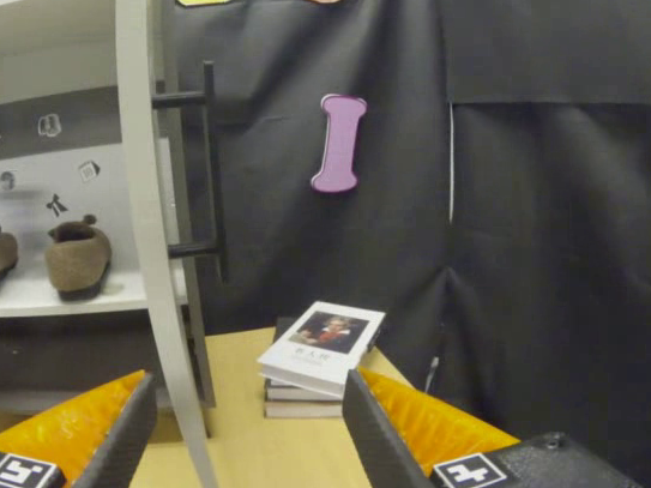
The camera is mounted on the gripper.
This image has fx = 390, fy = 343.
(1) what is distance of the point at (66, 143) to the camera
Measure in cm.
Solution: The camera is separated from the point at (66, 143) by 56.1 centimetres.
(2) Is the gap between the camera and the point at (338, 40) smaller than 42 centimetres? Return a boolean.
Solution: false
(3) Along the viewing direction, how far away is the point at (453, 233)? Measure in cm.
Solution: The distance from the camera to the point at (453, 233) is 118.4 centimetres.
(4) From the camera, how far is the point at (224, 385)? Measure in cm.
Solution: From where the picture was taken, the point at (224, 385) is about 69.2 centimetres away.
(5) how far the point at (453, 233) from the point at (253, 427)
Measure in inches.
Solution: In the real scene, the point at (453, 233) and the point at (253, 427) are separated by 35.0 inches, point to point.
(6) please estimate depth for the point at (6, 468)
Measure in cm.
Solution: From the lens, the point at (6, 468) is about 5.0 centimetres away.
